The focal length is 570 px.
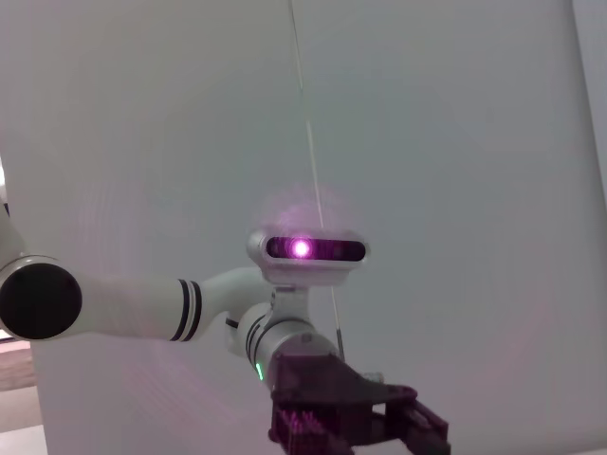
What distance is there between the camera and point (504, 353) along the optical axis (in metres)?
0.773

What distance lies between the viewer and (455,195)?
764 millimetres

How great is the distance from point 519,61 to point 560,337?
36.9cm

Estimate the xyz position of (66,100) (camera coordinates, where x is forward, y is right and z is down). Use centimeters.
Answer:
(74.2, -31.1, -16.4)

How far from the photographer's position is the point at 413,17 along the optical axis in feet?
2.449

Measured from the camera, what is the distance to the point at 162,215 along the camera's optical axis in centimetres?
75.3

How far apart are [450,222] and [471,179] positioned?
2.49 inches

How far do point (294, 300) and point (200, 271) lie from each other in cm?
26.0

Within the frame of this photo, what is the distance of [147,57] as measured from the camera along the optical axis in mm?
745

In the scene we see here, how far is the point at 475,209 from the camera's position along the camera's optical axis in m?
0.765

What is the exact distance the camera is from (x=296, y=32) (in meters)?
0.748

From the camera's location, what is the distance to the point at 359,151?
0.760 metres

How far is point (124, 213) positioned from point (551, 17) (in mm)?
612

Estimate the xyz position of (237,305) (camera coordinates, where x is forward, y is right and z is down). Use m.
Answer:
(0.585, -0.074, 0.078)

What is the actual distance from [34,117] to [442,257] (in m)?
0.557

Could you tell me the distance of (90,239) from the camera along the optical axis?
0.749 metres

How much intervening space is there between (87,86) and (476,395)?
0.650 meters

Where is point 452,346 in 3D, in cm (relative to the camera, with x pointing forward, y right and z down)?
(77.0, 19.1, 15.7)
